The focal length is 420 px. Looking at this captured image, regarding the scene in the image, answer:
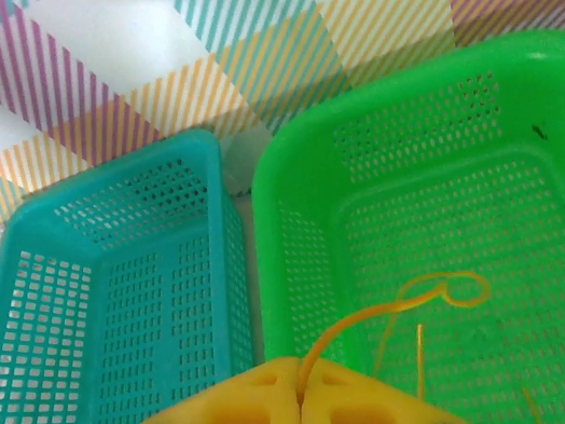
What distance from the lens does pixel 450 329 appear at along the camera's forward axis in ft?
1.044

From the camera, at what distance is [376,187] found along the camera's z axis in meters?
0.390

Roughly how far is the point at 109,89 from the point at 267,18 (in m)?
0.141

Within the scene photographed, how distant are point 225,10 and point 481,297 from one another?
0.278 metres

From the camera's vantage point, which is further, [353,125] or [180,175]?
[180,175]

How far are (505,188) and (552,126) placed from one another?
5.8 cm

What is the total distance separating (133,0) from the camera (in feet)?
0.928

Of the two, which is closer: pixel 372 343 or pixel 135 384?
pixel 372 343

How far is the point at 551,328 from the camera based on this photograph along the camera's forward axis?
11.41 inches

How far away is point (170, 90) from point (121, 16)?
0.070 m

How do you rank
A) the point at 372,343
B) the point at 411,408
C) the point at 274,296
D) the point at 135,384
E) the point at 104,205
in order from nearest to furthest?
the point at 411,408 < the point at 274,296 < the point at 372,343 < the point at 135,384 < the point at 104,205

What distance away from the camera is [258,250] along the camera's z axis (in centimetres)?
31.3

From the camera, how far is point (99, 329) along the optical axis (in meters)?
0.464

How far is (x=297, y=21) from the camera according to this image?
1.005 ft

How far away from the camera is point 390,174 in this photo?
1.252 ft

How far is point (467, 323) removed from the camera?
1.033 feet

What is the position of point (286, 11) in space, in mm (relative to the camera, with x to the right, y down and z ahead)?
(3, -141, 299)

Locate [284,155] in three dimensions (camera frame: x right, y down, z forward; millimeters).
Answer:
(2, -45, 345)

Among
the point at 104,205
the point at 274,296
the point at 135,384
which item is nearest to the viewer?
the point at 274,296

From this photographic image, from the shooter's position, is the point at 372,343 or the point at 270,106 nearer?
the point at 372,343

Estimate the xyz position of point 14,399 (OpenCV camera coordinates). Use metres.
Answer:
(-0.242, 0.170, 0.382)

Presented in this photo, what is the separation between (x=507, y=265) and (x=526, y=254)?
0.017 meters

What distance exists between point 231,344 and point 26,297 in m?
0.266
